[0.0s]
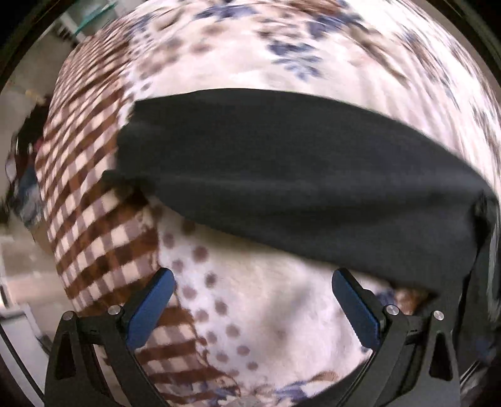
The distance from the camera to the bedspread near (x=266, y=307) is 132 millimetres.
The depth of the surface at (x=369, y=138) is 142 millimetres.
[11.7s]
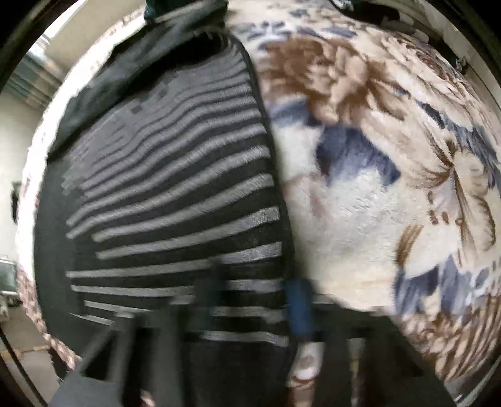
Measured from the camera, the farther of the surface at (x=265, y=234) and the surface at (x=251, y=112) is the surface at (x=251, y=112).
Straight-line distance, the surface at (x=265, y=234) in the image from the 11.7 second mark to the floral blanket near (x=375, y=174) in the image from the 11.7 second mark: 76 millimetres.
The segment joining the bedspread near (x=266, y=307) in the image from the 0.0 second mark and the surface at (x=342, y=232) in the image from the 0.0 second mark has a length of 81 millimetres.
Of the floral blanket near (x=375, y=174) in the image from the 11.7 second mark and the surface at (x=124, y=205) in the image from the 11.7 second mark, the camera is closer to the floral blanket near (x=375, y=174) in the image from the 11.7 second mark.
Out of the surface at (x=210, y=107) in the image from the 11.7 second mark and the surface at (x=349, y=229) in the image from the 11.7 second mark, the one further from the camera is the surface at (x=210, y=107) in the image from the 11.7 second mark.
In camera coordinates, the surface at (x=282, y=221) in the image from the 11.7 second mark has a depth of 100 millimetres.
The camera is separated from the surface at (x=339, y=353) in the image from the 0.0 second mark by 129 millimetres.
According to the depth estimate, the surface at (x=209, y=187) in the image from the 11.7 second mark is 112 millimetres from the camera.
